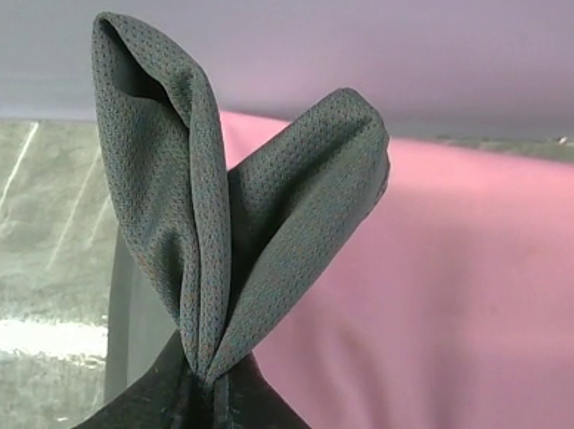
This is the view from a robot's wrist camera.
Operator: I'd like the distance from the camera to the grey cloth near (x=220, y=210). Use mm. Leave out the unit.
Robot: 112
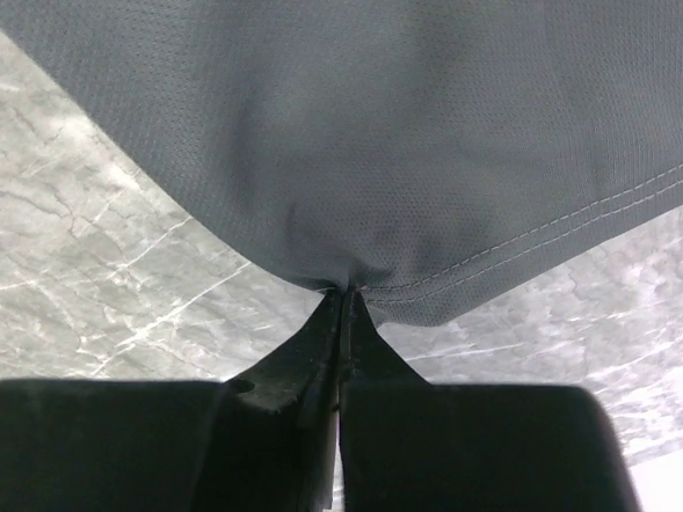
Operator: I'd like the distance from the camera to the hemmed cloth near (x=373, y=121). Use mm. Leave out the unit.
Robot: 112
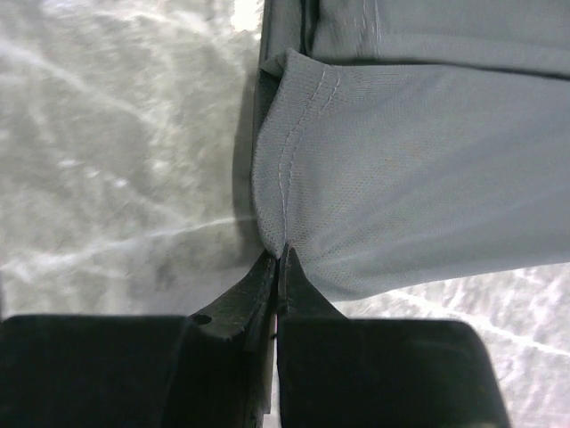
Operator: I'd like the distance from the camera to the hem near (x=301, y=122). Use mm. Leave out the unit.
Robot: 135
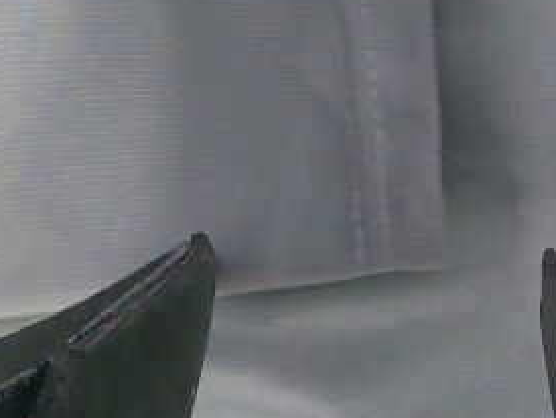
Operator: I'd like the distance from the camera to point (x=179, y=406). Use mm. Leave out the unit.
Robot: 135
